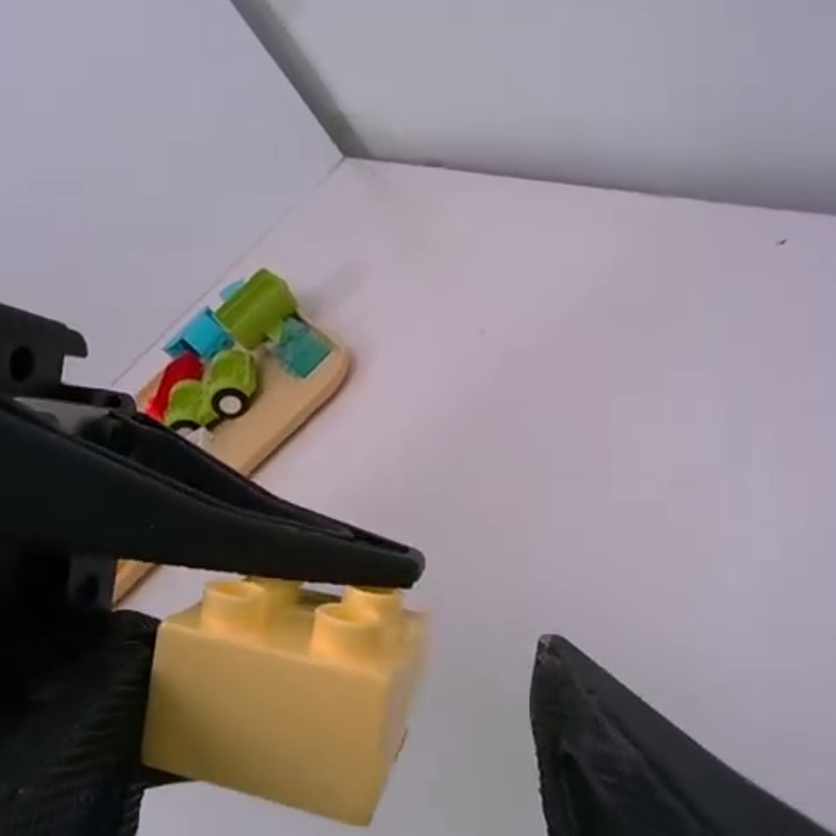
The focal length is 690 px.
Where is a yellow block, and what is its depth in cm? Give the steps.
Location: (283, 688)
Opposite edges: (252, 794), (305, 591)
Span in pixels = sqrt((305 - 252)**2 + (794 - 591)**2) = 210 px
Actual span ~ 3.0 cm
Depth = focal length * actual span / span in pixels = 690 * 3.0 / 210 = 9.9 cm
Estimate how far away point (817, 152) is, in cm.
33.5
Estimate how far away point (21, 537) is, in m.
0.099
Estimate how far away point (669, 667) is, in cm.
23.9
